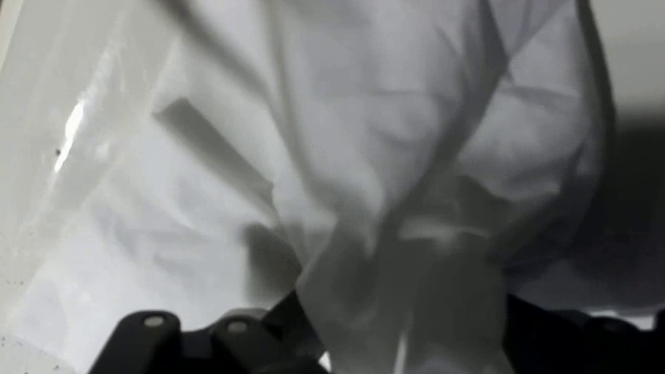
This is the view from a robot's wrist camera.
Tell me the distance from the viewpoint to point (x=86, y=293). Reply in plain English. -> That's 162 mm.
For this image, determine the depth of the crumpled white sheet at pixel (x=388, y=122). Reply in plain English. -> About 136 mm from the camera.
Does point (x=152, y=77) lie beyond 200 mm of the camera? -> nope
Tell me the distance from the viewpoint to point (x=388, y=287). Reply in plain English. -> It's roughly 135 mm from the lens.
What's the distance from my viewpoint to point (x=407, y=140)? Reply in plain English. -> Close to 136 mm.
